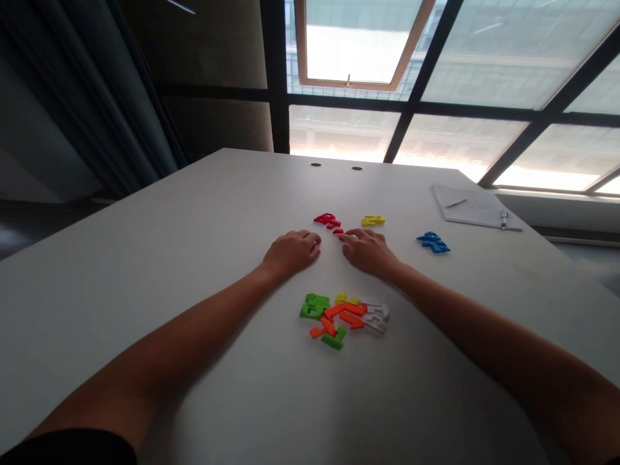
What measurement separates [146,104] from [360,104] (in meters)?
1.298

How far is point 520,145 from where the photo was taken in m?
1.372

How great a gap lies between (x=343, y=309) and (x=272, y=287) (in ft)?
0.428

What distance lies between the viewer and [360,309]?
0.339 meters

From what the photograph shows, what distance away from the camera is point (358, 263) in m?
0.414

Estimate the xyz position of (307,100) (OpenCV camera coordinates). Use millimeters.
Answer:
(-13, -1079, 1241)

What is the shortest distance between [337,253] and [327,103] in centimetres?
139.3

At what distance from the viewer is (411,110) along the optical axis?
118.1 cm

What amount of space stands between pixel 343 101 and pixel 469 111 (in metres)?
0.777

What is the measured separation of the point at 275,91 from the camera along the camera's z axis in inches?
47.96

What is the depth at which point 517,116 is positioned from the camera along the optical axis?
49.16 inches

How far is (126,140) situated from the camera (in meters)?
1.336

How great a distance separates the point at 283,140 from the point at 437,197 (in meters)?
1.217

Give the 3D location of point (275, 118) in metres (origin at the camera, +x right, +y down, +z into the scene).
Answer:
(-0.232, -1.019, 1.364)

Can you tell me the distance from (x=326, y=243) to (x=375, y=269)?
0.147 m

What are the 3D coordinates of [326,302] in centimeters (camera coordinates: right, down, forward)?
(2.9, 16.2, 35.1)

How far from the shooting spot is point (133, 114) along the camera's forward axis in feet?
4.065

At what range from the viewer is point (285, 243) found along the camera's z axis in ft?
1.355
